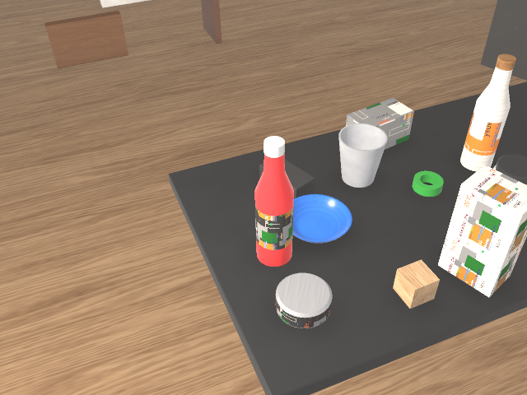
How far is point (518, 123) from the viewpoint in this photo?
1220 millimetres

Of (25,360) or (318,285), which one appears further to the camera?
(25,360)

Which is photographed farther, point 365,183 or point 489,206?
point 365,183

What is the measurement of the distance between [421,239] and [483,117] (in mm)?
267

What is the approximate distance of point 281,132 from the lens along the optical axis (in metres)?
2.316

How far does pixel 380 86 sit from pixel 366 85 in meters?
0.062

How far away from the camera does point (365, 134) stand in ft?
3.480

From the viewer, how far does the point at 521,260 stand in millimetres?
912

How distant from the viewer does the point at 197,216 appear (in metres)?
1.005

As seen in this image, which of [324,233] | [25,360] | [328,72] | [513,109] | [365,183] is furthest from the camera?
[328,72]

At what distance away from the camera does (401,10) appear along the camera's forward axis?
3271 millimetres

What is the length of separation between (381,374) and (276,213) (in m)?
0.823

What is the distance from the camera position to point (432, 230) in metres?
0.968

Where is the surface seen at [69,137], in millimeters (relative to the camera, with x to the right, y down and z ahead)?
(-818, -255, 2314)

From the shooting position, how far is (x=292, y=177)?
1025mm

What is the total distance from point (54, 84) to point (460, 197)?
7.632ft

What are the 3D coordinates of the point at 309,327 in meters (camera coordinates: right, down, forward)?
(0.067, 0.191, 0.810)

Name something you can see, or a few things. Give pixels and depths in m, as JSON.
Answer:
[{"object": "block", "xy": [416, 284], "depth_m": 0.819}, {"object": "can", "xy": [303, 300], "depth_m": 0.811}]
